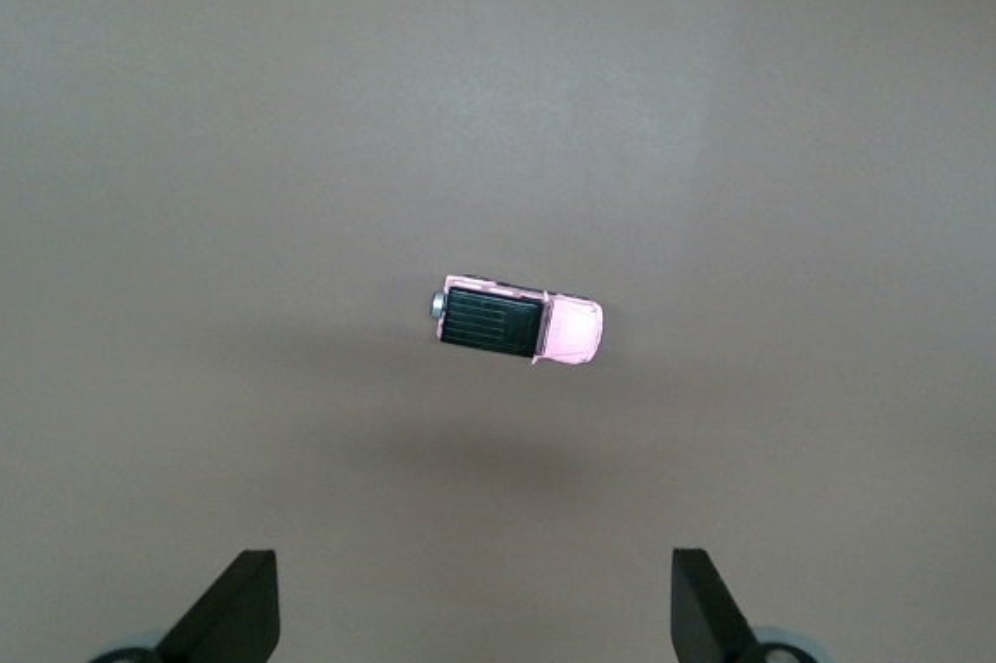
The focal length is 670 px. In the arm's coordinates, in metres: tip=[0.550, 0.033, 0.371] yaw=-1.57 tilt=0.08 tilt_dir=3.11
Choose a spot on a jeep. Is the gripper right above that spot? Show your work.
Jeep: at (522, 325)
Spot straight below the gripper: (505, 318)
Offset right in the image ≈ 0.012 m
Offset up in the image ≈ -0.005 m
Image right, in the arm's axes = (cos(yaw), sin(yaw)) = (cos(-1.57), sin(-1.57)) = (0.001, -1.000)
Image up, in the arm's axes = (-sin(yaw), cos(yaw)) = (1.000, 0.001)
Move = offset right × image right + offset up × image up = 0.012 × (0.001, -1.000) + (-0.005) × (1.000, 0.001) = (-0.005, -0.012) m
Goal = tip + move = (0.550, 0.033) + (-0.005, -0.012) = (0.545, 0.021) m
Length of the move = √((-0.005)² + (-0.012)²) = 0.013 m
Lined up (within 0.02 m)? 0.013 < 0.02, so yes
